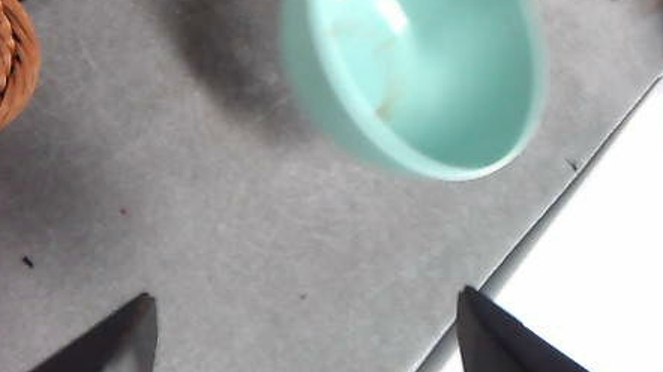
<question>Find: distance between gripper tips and the bowl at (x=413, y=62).
A: 4.7 cm
B: 13.8 cm
C: 23.6 cm
D: 8.1 cm</question>
<answer>C: 23.6 cm</answer>
